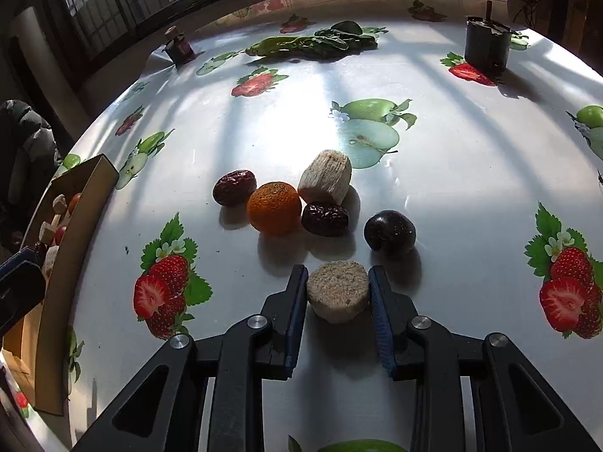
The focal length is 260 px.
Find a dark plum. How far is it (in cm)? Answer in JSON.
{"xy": [390, 233], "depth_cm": 12.5}
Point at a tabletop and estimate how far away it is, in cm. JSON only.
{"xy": [467, 175], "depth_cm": 16.1}
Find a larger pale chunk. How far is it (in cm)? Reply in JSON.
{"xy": [325, 177], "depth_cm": 14.5}
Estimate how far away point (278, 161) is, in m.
0.194
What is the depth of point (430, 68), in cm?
25.7
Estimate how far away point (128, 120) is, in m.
0.343
